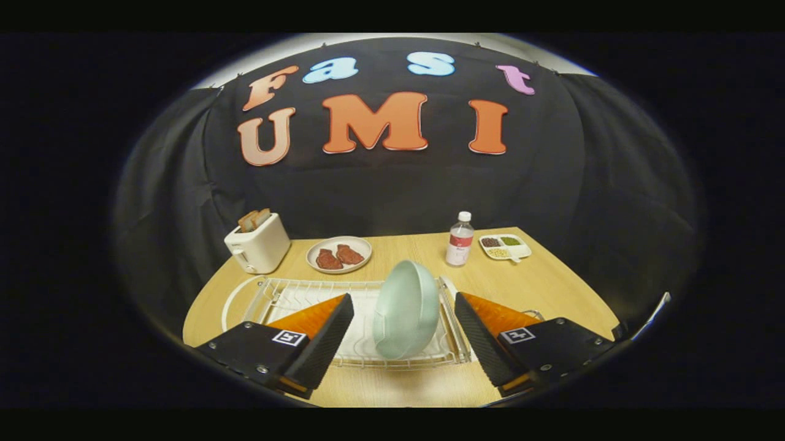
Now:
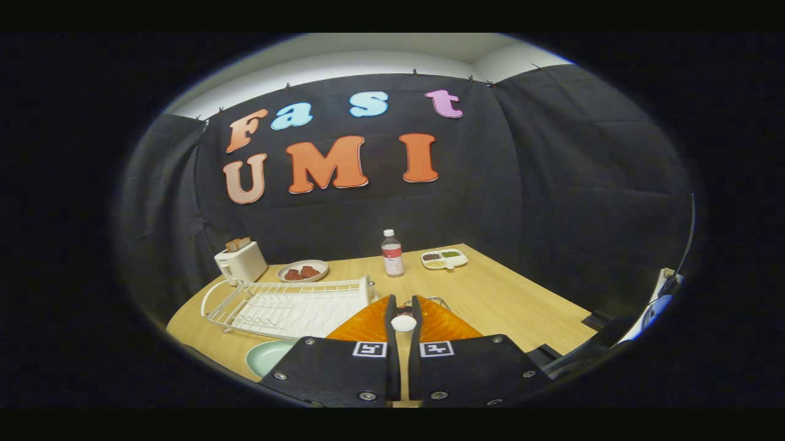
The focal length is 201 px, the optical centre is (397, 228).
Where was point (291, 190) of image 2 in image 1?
[325, 148]
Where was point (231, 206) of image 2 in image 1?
[246, 169]
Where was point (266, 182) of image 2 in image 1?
[292, 139]
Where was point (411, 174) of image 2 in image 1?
[478, 143]
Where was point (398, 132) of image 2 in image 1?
[468, 96]
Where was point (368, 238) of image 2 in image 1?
[418, 212]
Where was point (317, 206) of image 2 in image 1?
[359, 170]
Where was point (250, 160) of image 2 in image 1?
[273, 116]
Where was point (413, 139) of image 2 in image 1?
[485, 107]
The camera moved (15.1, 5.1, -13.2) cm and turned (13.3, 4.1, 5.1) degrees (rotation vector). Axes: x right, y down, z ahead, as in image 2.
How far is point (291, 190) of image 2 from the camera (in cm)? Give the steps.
In image 1: (325, 148)
Lens distortion: too large to triangulate
Depth by eye ≈ 76.7 cm
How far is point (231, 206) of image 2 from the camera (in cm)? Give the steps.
In image 1: (246, 169)
Lens distortion: too large to triangulate
Depth by eye ≈ 74.2 cm
